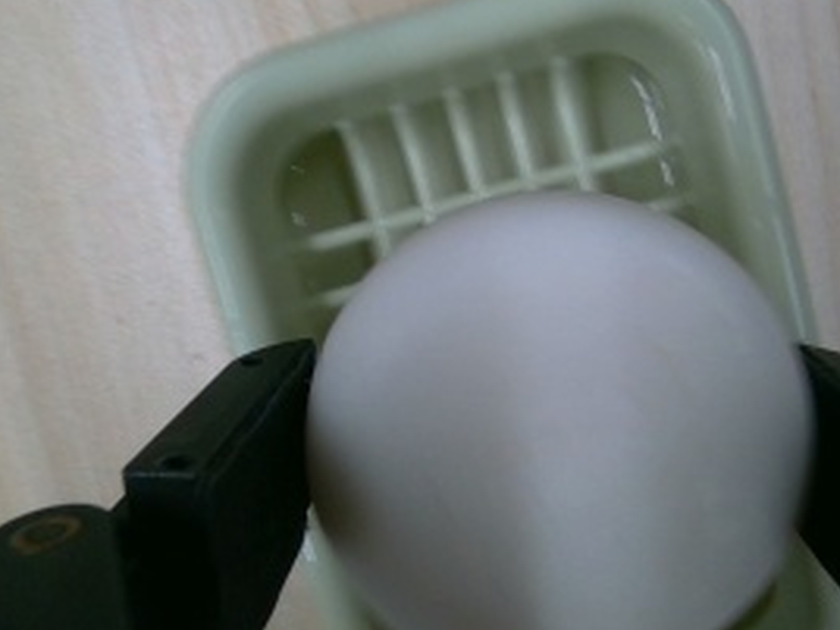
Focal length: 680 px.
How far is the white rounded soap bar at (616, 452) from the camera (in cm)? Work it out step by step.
True size: about 5.0 cm
Opposite edges: (312, 392), (797, 489)
Size in the image = sqrt((797 - 312)^2 + (489 - 392)^2) = 495 px
Distance = focal length * true size / size in the image = 680 * 5.0 / 495 = 6.9 cm
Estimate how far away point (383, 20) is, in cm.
9.5
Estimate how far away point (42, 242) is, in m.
0.13
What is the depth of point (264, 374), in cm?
7.8
